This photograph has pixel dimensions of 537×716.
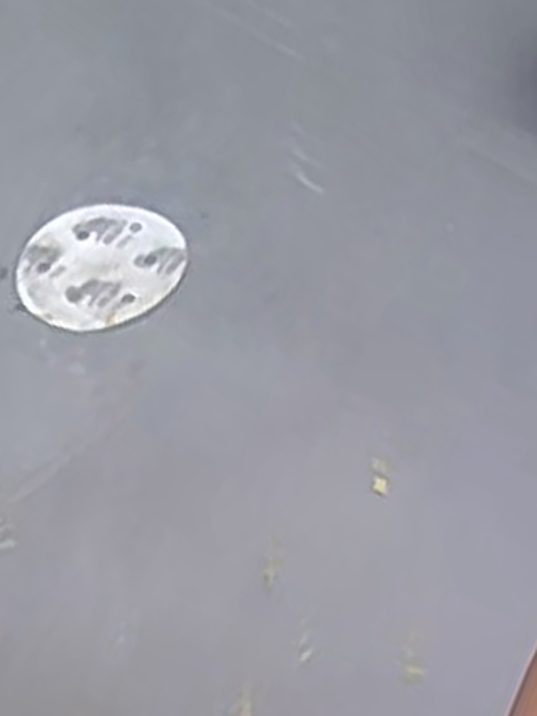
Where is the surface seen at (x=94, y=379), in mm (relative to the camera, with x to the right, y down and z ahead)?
(-118, 14, 886)

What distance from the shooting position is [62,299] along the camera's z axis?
0.936 meters

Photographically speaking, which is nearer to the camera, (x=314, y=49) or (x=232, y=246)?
(x=232, y=246)

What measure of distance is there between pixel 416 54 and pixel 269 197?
0.640 ft

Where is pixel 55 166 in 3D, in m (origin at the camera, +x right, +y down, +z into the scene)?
(-0.173, -0.157, 1.041)

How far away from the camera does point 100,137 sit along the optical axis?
107.3cm

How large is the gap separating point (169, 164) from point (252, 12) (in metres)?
0.202

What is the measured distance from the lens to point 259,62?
1.117 metres

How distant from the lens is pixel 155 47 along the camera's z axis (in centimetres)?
113.6

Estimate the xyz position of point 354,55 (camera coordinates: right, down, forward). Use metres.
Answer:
(0.072, -0.257, 1.065)

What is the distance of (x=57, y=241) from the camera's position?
3.210 feet

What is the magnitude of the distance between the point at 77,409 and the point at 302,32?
0.442m

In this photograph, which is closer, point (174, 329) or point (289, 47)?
point (174, 329)

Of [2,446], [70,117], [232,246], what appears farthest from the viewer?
[70,117]

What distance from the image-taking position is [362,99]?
1.013 metres

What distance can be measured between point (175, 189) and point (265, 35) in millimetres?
218

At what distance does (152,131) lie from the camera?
1067 millimetres

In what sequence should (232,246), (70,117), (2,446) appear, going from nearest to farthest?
(2,446) < (232,246) < (70,117)

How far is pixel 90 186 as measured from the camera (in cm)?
101.7

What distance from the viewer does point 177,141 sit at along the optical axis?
105.9 cm

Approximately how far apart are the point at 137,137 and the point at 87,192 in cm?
8.2

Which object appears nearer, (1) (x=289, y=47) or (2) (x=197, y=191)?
(2) (x=197, y=191)

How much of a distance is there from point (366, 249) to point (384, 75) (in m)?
0.168
